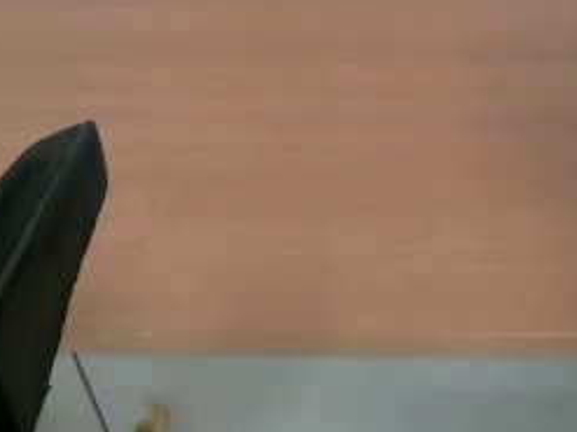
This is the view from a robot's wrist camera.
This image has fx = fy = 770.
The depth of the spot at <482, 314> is 378 millimetres.
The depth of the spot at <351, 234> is 418 millimetres.
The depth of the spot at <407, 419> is 426 millimetres.
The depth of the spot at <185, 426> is 442 millimetres.
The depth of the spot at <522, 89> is 504 millimetres.
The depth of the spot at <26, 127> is 494 millimetres.
